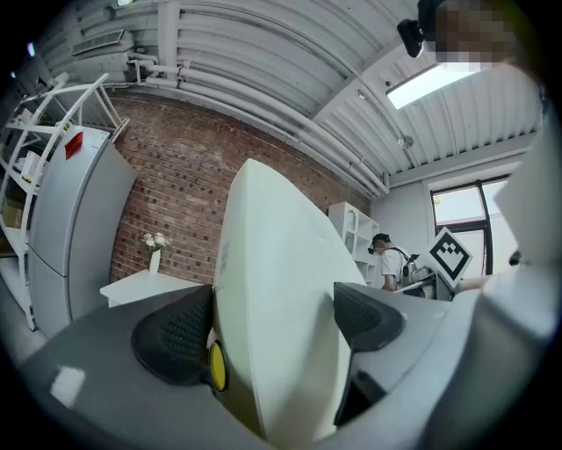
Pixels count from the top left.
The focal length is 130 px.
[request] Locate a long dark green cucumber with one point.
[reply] No long dark green cucumber in this image.
[request] Tell me the distance from the viewpoint to the panel at (281, 298). Give it in cm. Number only.
[reply] 7.4
